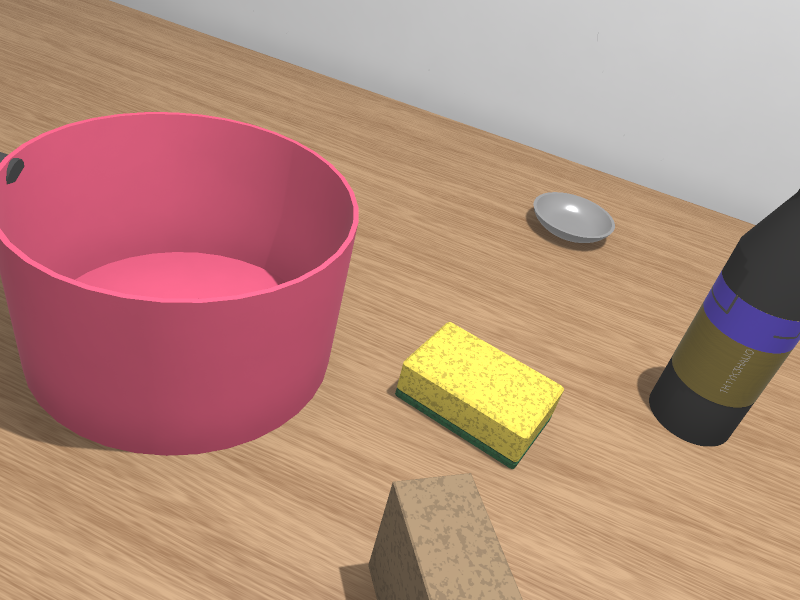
[request] Which is at a greater distance from the camera, the surface at (789, 287) or the bowl at (573, 217)?
[reply] bowl at (573, 217)
[request] Tell me if the surface at (41, 530) is beyond 0.25m from the camera.
[reply] yes
[request] Nearer to camera: the pot at (176, 242), or the sponge at (479, 393)?
[reply] sponge
[request] which is nearer, the surface at (782, 369) or the surface at (308, 405)
[reply] surface at (308, 405)
[request] Find the distance between the surface at (221, 380) and the camera. I need it in m.
[reply] 0.373
[request] the camera and the surface at (561, 112) less than 1m apart?
[reply] yes
